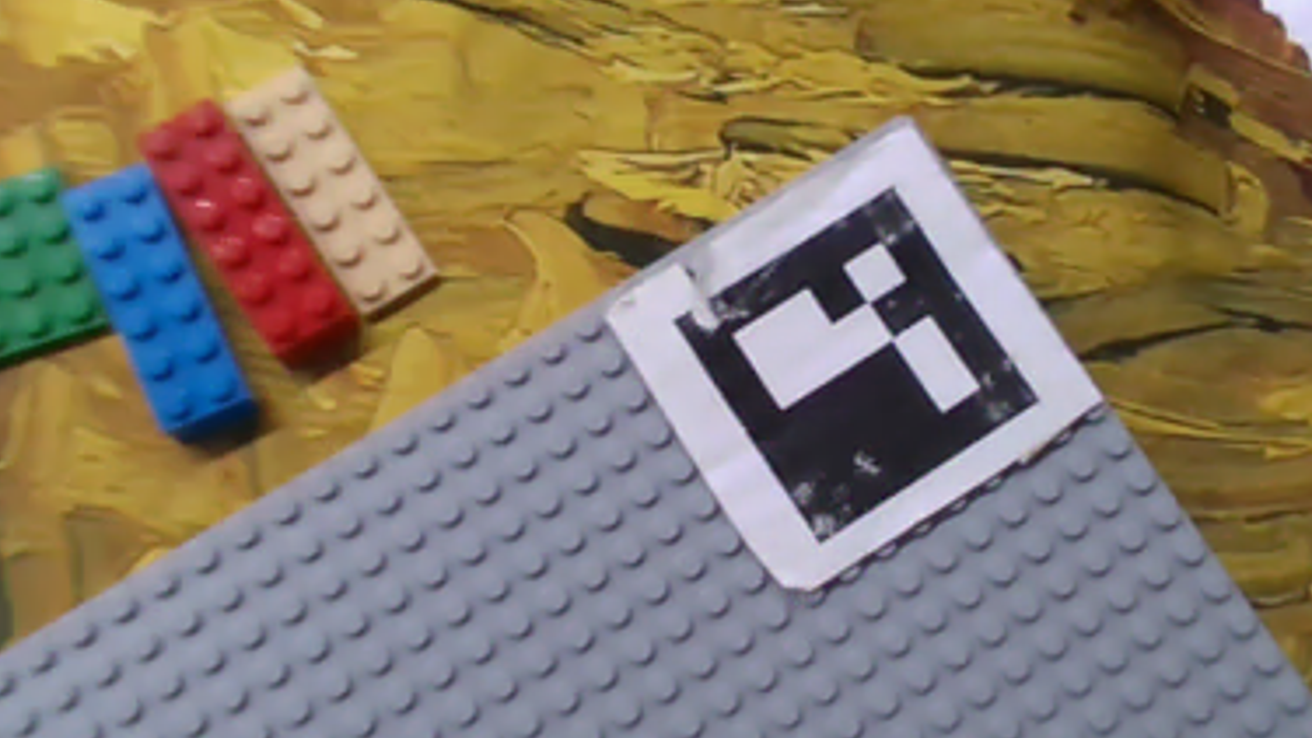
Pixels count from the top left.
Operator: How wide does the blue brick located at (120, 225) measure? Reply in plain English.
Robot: My estimate is 0.6 inches.
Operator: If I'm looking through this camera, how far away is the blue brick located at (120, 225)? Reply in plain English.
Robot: Its depth is about 11.3 inches.
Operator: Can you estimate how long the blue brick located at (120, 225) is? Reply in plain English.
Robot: Around 2.0 inches long.
